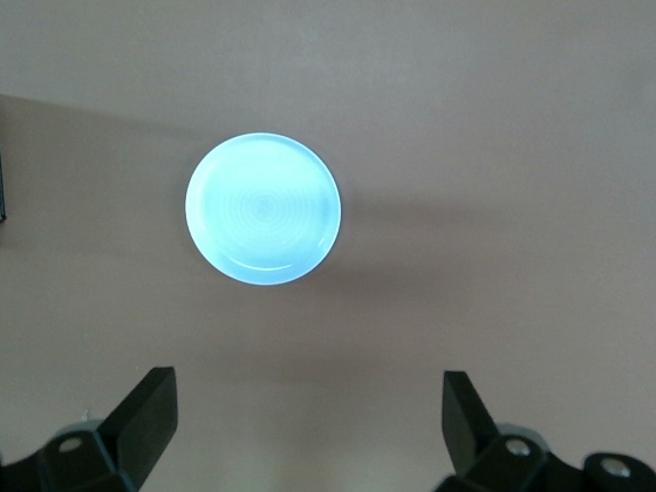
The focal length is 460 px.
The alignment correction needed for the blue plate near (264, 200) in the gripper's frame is 8.3 centimeters left and 3.4 centimeters up.
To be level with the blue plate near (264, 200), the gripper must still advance 40.0 centimeters.
